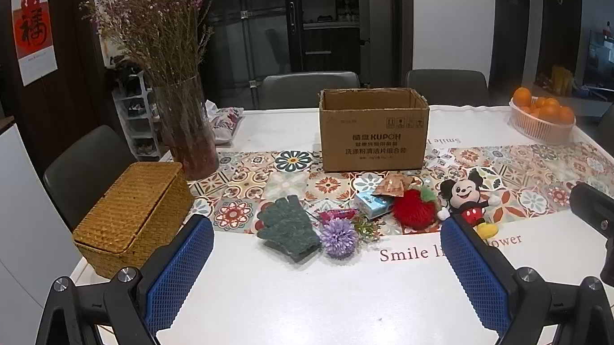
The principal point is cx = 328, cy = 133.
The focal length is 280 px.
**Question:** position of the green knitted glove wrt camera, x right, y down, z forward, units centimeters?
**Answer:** -6.2, 14.6, 42.4

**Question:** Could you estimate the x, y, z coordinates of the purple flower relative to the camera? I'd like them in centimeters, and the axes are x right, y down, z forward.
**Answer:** 1.9, 14.9, 39.8

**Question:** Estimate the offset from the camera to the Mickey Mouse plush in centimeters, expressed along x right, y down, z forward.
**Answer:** 25.9, 11.7, 44.7

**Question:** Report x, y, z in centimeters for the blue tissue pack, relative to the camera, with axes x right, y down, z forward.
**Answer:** 8.3, 11.8, 47.1

